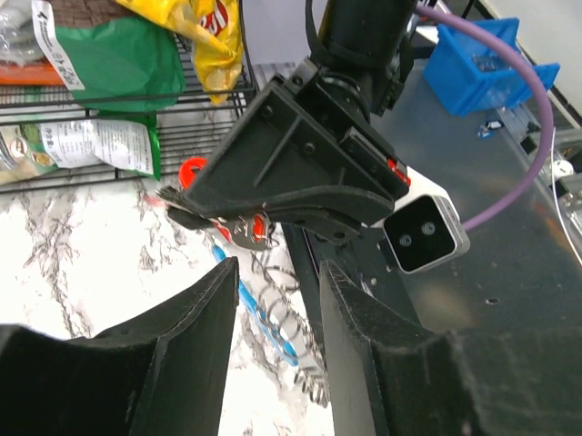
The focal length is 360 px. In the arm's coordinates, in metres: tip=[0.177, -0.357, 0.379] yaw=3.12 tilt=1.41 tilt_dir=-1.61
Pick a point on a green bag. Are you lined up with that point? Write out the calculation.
Green bag: pixel (107, 54)
Where the gripper would land if it went straight down: (255, 377)
Offset right in the image ≈ -0.180 m
Offset up in the image ≈ 0.287 m
Image right, in the arm's axes = (cos(yaw), sin(yaw)) = (cos(3.12), sin(3.12)) = (-1.000, 0.022)
Image up, in the arm's axes = (-sin(yaw), cos(yaw)) = (-0.022, -1.000)
Move = offset right × image right + offset up × image up = -0.180 × (-1.000, 0.022) + 0.287 × (-0.022, -1.000) = (0.174, -0.291) m
Goal = tip + move = (0.177, -0.357) + (0.174, -0.291) = (0.351, -0.648) m
Length of the move = √(0.174² + (-0.291)²) = 0.339 m
Lined up (within 0.02 m)? 0.339 ≥ 0.02, so no
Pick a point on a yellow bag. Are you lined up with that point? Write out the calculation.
Yellow bag: pixel (206, 22)
Where the gripper would land if it went straight down: (255, 377)
Offset right in the image ≈ -0.088 m
Offset up in the image ≈ 0.384 m
Image right, in the arm's axes = (cos(yaw), sin(yaw)) = (cos(3.12), sin(3.12)) = (-1.000, 0.022)
Image up, in the arm's axes = (-sin(yaw), cos(yaw)) = (-0.022, -1.000)
Move = offset right × image right + offset up × image up = -0.088 × (-1.000, 0.022) + 0.384 × (-0.022, -1.000) = (0.080, -0.386) m
Goal = tip + move = (0.177, -0.357) + (0.080, -0.386) = (0.257, -0.743) m
Length of the move = √(0.080² + (-0.386)²) = 0.394 m
Lined up (within 0.02 m)? 0.394 ≥ 0.02, so no
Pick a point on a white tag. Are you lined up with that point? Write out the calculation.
White tag: pixel (43, 20)
Where the gripper would land if it went straight down: (255, 377)
Offset right in the image ≈ -0.228 m
Offset up in the image ≈ 0.282 m
Image right, in the arm's axes = (cos(yaw), sin(yaw)) = (cos(3.12), sin(3.12)) = (-1.000, 0.022)
Image up, in the arm's axes = (-sin(yaw), cos(yaw)) = (-0.022, -1.000)
Move = offset right × image right + offset up × image up = -0.228 × (-1.000, 0.022) + 0.282 × (-0.022, -1.000) = (0.222, -0.287) m
Goal = tip + move = (0.177, -0.357) + (0.222, -0.287) = (0.399, -0.644) m
Length of the move = √(0.222² + (-0.287)²) = 0.363 m
Lined up (within 0.02 m)? 0.363 ≥ 0.02, so no
